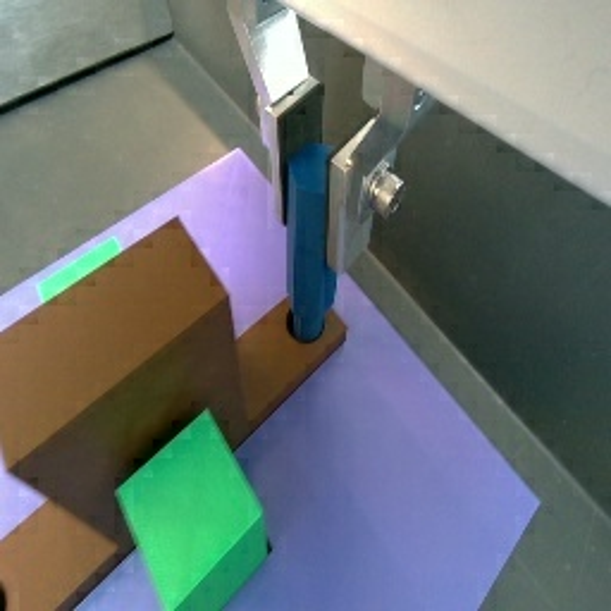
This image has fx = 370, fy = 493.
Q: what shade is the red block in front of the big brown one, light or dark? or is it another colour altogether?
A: green
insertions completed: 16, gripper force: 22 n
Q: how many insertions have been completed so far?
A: 16 insertions have been completed.
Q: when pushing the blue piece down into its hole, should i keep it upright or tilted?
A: upright
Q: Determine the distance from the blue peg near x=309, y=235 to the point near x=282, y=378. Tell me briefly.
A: That's roughly 5.7 cm.
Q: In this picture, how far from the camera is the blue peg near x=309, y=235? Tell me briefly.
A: Depth: 14.0 cm.
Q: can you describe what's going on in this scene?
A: a metal gripper is holding a blue peg at a hole in a brown base. the base has a big raised brown block on it and sits on a purple sheet, with a bright green block nearby. the surroundings are mostly plain grey surfaces.
